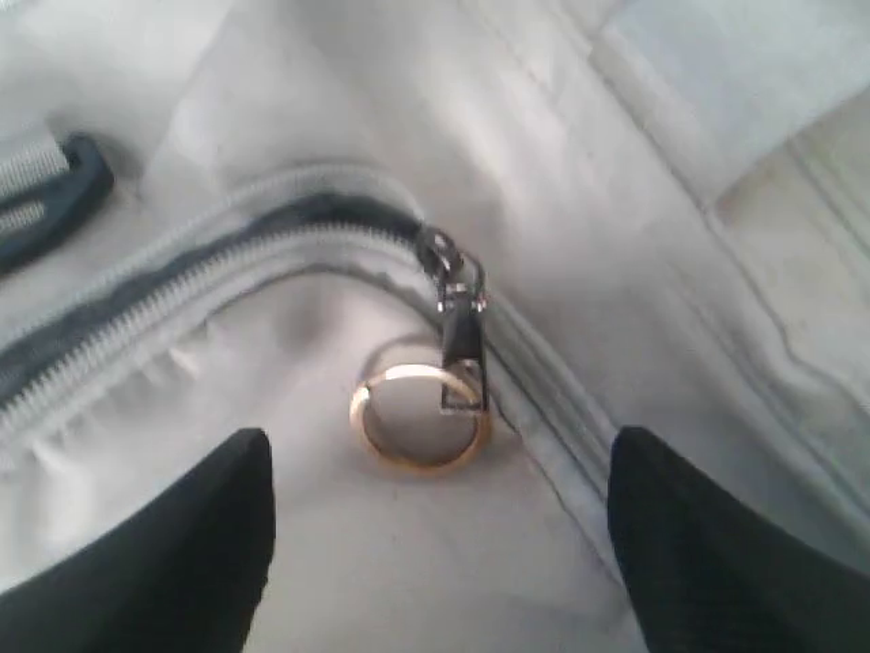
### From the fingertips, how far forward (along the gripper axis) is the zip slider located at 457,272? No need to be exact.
4 cm

